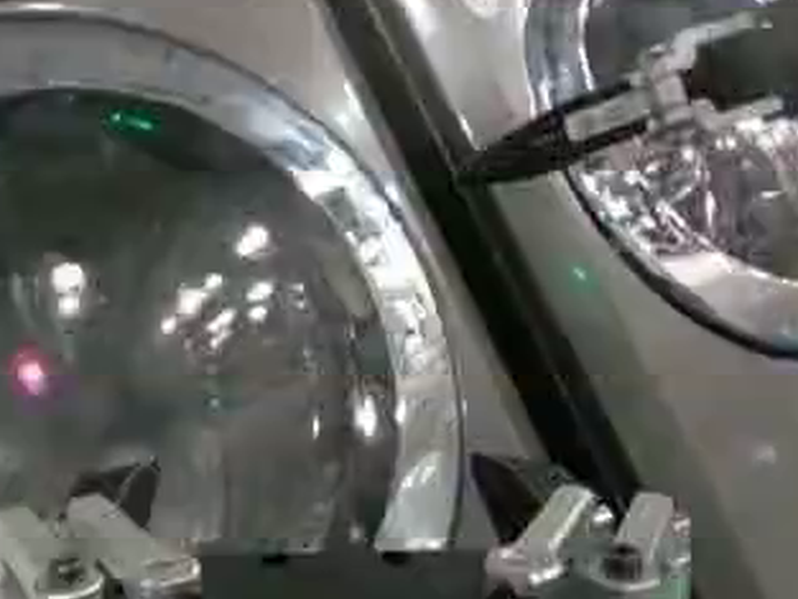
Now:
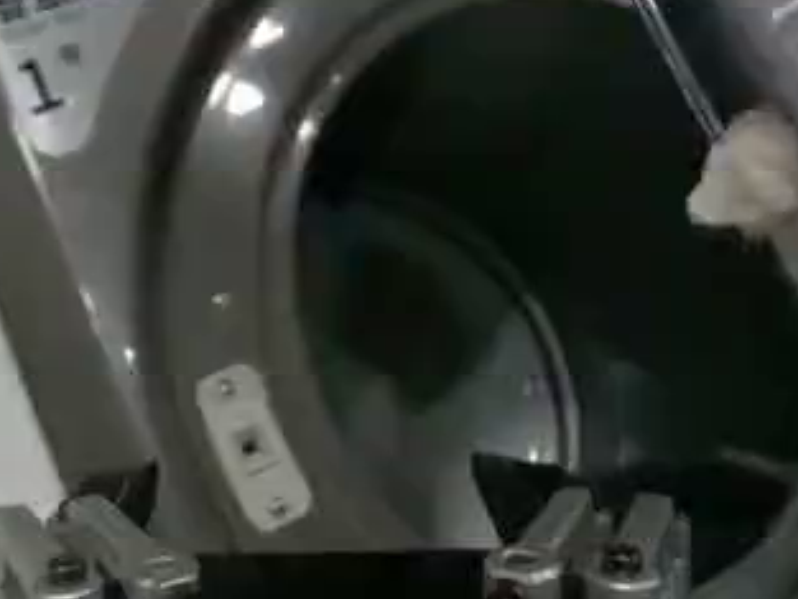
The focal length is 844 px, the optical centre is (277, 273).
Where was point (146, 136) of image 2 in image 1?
out of view
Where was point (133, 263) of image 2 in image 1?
out of view
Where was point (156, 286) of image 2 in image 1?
out of view
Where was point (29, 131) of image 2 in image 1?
out of view
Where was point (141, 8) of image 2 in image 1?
out of view
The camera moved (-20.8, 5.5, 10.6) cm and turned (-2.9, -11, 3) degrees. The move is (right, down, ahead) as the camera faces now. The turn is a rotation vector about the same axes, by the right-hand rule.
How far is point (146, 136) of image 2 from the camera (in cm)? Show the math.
In image 1: out of view, so can't triangulate
Depth ≈ 44.0 cm
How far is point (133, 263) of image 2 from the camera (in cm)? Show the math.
In image 1: out of view, so can't triangulate
Depth ≈ 42.3 cm
